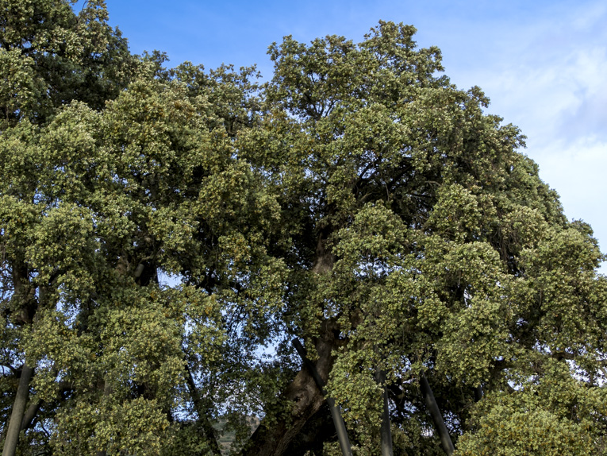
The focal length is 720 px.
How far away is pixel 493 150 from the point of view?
24811 mm

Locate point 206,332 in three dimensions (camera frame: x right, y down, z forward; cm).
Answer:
(-259, 277, 1889)

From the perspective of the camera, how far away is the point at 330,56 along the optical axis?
1031 inches

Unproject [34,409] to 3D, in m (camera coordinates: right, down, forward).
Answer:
(-8.32, 5.60, 21.67)

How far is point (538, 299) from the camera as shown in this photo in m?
19.5

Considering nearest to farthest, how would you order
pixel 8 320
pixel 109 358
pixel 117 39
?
pixel 109 358
pixel 8 320
pixel 117 39

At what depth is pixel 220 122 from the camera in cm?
2386

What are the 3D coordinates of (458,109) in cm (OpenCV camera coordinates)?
(478, -369, 2280)

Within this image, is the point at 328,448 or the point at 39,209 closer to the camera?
the point at 39,209

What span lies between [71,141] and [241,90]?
978 cm

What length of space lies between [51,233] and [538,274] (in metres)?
12.8

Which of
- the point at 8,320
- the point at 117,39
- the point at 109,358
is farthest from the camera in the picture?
the point at 117,39

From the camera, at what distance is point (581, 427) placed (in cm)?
1666

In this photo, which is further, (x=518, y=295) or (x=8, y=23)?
(x=8, y=23)

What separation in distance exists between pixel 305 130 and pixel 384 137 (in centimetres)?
360

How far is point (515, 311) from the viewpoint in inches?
757

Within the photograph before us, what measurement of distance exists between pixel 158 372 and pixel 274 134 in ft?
29.0

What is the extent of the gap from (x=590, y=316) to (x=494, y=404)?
11.5 ft

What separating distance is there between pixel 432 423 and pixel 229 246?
1001 cm

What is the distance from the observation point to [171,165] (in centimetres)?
2143

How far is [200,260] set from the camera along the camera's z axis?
2111 centimetres

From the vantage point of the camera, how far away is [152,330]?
17.8m
